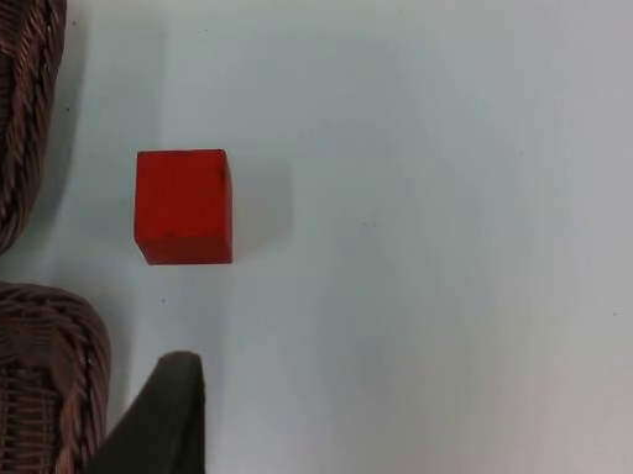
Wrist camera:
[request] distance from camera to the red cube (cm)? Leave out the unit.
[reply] 39.0
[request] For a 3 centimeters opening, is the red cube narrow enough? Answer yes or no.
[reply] no
